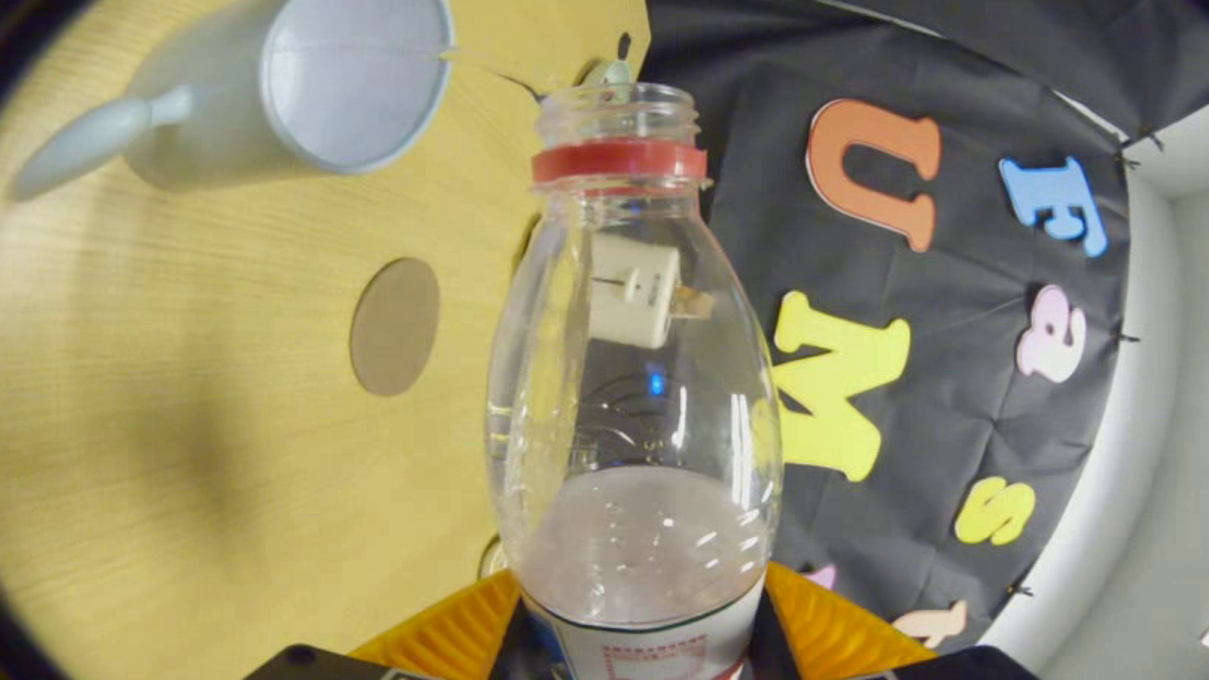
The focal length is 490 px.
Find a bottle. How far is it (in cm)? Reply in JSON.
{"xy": [632, 383], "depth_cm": 8.5}
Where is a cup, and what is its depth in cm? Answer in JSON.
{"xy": [294, 85], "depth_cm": 10.5}
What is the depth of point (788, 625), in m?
0.099
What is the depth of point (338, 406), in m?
0.282
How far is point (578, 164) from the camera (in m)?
0.083
